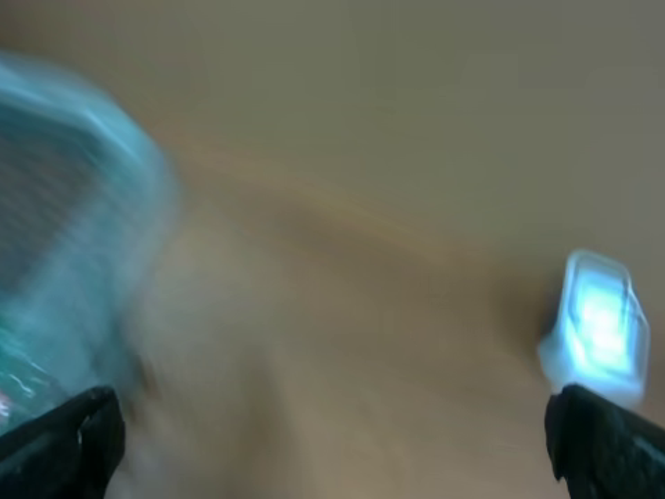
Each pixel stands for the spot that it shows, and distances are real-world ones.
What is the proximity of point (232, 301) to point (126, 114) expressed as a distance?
0.31 m

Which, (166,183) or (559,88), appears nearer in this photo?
(559,88)

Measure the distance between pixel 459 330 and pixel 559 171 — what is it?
0.739 feet

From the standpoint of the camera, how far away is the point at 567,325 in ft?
1.68

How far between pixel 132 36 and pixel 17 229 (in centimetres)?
27.2

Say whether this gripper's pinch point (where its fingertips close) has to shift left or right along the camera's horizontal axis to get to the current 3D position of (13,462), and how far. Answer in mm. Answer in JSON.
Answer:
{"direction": "left", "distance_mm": 48}

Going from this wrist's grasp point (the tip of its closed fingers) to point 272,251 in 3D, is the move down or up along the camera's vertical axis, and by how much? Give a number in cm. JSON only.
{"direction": "up", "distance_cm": 3.1}

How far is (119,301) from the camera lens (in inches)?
18.64

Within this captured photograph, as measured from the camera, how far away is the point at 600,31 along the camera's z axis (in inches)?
15.74

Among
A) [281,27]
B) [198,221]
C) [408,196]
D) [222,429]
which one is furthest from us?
[408,196]

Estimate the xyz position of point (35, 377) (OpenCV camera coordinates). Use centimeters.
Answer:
(-25.4, 11.0, 38.7)

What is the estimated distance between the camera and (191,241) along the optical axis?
0.53 meters

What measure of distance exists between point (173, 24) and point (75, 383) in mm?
405

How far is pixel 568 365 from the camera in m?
0.53

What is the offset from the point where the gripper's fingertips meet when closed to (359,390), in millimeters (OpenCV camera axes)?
(28, 115, 380)

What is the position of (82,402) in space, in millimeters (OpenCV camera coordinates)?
(-47, 29, 84)

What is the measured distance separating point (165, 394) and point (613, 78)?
53.2 centimetres

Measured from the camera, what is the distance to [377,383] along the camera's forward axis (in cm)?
48.3

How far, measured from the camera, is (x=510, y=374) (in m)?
0.52

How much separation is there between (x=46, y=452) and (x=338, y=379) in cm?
42.1

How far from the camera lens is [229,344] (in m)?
0.47

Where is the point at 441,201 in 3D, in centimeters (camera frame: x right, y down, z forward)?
(15.3, -6.7, 62.7)

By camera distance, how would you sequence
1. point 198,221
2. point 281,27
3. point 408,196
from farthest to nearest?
1. point 408,196
2. point 198,221
3. point 281,27

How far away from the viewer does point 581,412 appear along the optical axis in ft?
0.28

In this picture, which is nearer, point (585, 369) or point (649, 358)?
point (585, 369)

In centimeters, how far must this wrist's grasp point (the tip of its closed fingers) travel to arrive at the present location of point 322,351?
40.3

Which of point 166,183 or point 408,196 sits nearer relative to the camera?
point 166,183
